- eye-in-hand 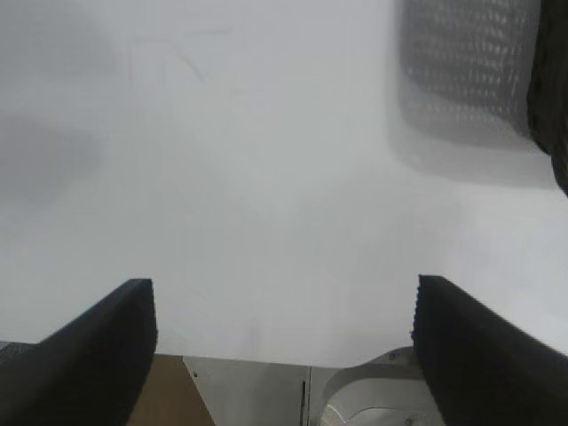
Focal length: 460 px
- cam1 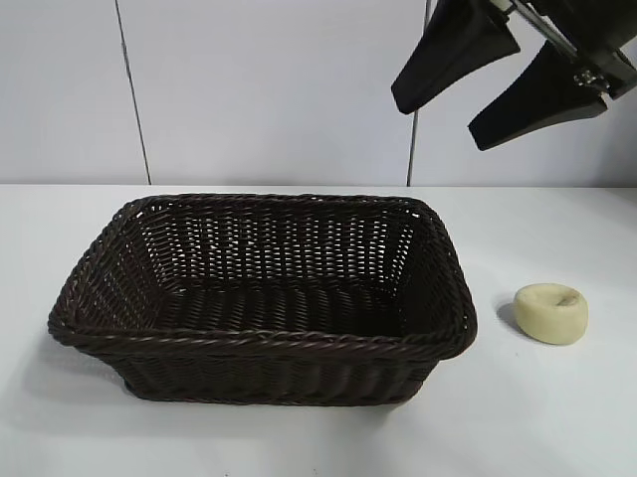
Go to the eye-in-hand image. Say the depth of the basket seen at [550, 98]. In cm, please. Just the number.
28.4
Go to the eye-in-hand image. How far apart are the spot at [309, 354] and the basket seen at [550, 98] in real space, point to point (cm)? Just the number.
24.6
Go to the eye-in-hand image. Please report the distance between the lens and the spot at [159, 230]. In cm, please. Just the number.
34.5
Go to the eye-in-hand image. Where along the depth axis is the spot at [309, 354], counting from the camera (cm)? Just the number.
36.0
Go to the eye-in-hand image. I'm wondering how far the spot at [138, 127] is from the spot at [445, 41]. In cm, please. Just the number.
23.3
